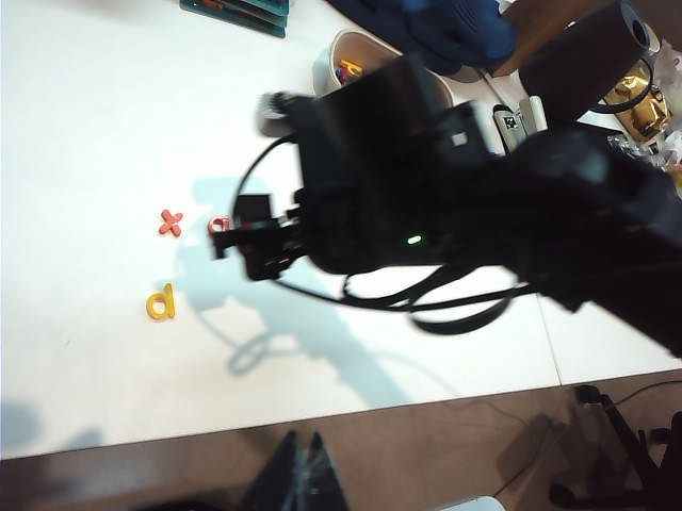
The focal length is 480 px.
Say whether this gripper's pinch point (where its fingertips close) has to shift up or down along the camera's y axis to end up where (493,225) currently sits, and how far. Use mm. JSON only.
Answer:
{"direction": "up", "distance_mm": 52}

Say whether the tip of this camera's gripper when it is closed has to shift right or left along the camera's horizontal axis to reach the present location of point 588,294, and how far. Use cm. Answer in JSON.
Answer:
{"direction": "right", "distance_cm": 10.8}

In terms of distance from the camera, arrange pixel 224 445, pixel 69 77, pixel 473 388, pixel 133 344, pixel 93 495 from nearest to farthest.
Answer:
pixel 133 344
pixel 69 77
pixel 473 388
pixel 93 495
pixel 224 445

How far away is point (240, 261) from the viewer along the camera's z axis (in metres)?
0.490

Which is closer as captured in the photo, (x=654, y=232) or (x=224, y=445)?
(x=654, y=232)

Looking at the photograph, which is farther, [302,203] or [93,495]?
[93,495]

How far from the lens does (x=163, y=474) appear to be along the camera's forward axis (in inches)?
40.71

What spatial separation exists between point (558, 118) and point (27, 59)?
0.796m

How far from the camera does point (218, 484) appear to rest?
1075 mm

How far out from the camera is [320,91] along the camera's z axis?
0.624 metres

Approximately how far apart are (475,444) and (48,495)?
1.078 meters

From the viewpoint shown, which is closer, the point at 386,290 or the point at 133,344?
the point at 133,344

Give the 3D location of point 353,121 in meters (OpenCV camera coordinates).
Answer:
(0.001, -0.065, 0.233)

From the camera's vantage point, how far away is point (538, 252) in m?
0.206

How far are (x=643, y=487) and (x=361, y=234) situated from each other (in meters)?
1.676

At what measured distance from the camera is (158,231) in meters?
0.461

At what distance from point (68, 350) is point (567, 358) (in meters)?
0.597

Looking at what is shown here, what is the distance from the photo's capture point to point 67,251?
16.47 inches

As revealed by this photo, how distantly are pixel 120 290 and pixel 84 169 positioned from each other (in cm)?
12.0

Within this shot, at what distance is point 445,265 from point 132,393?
302mm

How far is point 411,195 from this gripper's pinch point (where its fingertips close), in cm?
16.6

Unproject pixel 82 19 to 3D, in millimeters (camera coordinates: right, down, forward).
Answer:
(-276, -245, 500)

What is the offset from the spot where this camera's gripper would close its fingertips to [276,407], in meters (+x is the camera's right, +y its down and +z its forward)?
(-0.060, 0.104, 0.362)

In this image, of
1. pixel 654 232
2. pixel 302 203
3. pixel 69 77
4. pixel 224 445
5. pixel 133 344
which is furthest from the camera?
pixel 224 445

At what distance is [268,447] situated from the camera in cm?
115.3

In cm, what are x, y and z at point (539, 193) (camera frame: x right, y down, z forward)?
(8.2, -2.8, 20.9)

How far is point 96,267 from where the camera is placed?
0.425 meters
